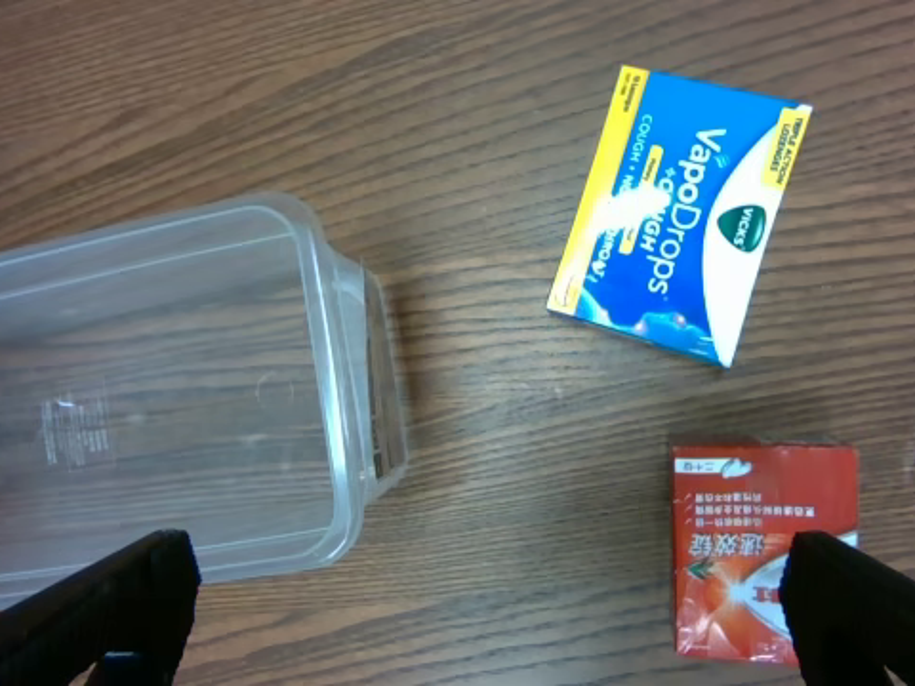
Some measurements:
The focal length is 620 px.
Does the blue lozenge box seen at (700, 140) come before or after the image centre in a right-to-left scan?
before
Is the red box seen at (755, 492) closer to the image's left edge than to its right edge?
no
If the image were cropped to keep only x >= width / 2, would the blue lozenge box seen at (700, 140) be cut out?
no
